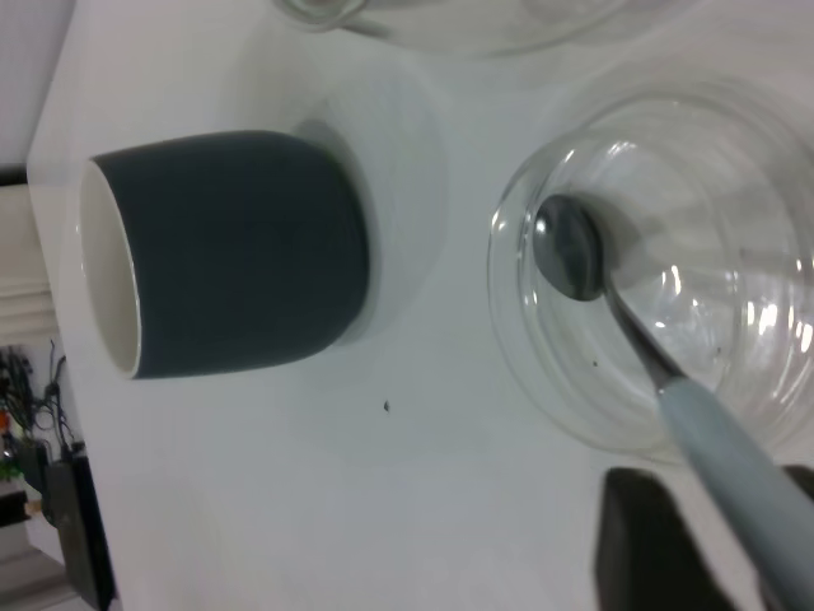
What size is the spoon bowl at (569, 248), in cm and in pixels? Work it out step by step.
True size: about 2.6 cm
Opposite edges: (564, 195), (569, 296)
Size in the image = sqrt((569 - 564)^2 + (296 - 195)^2) = 101 px
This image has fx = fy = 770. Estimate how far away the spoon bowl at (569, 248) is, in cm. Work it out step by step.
Distance = focal length * true size / size in the image = 770 * 2.6 / 101 = 19.8 cm
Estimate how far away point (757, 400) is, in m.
0.172
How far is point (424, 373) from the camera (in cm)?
27.9
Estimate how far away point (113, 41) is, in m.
0.514
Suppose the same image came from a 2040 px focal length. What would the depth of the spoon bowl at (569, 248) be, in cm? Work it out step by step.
Distance = focal length * true size / size in the image = 2040 * 2.6 / 101 = 52.5 cm
